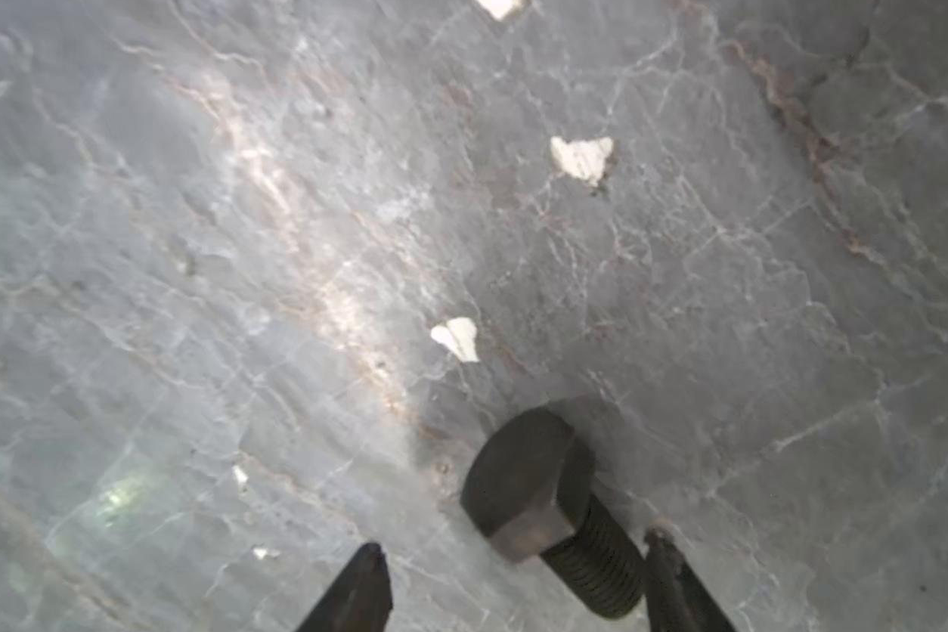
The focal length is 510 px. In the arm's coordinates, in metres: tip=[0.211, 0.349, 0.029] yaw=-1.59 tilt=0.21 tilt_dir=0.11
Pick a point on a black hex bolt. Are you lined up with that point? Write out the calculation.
Black hex bolt: at (562, 530)
Going straight down, the gripper lands at: (527, 577)
Error right in the image: about 0.006 m
Error up in the image: about 0.012 m
Image right, in the arm's axes = (cos(yaw), sin(yaw)) = (cos(-1.59), sin(-1.59)) = (-0.019, -1.000)
Image up, in the arm's axes = (-sin(yaw), cos(yaw)) = (1.000, -0.019)
Move = error right * image right + error up * image up = 0.006 * (-0.019, -1.000) + 0.012 * (1.000, -0.019) = (0.012, -0.006) m
New position = tip + move = (0.211, 0.349) + (0.012, -0.006) = (0.223, 0.343) m
Distance to move = sqrt(0.012^2 + (-0.006)^2) = 0.013 m
Lined up (within 0.02 m)? 0.013 < 0.02, so yes
